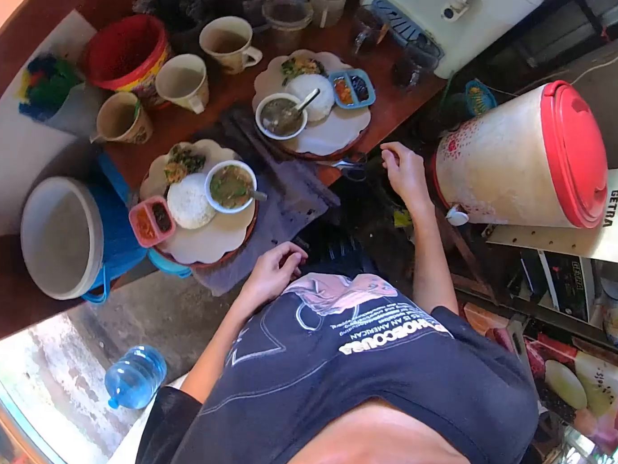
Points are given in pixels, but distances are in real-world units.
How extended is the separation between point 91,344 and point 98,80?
1612mm

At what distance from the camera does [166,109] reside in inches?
19.85

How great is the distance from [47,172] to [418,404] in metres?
0.875

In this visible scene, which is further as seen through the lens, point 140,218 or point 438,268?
point 140,218

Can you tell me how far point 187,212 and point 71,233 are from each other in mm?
407

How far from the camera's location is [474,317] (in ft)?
2.794

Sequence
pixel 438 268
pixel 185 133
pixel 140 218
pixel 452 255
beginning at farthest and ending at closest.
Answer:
pixel 452 255 > pixel 185 133 > pixel 140 218 > pixel 438 268

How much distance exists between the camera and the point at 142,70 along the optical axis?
0.344m

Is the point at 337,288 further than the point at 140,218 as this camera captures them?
No

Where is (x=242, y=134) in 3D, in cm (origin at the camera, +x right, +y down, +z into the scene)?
(-12.7, -19.4, 51.4)

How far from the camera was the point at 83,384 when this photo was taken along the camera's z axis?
964 mm

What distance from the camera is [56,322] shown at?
1.013 meters

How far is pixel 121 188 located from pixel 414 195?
589mm

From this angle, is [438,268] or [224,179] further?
[224,179]

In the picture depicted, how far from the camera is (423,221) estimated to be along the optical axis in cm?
40.0

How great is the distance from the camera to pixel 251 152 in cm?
51.8

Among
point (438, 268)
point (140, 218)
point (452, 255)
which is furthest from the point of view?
point (452, 255)

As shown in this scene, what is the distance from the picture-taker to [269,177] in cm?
52.6

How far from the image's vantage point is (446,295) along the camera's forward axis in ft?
1.291

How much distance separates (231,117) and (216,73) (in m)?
0.126

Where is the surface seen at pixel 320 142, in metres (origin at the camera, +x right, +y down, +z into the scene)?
(0.026, -0.172, 0.514)

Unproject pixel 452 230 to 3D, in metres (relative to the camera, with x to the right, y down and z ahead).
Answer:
(0.405, -0.003, 0.703)

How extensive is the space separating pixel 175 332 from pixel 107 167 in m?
1.121
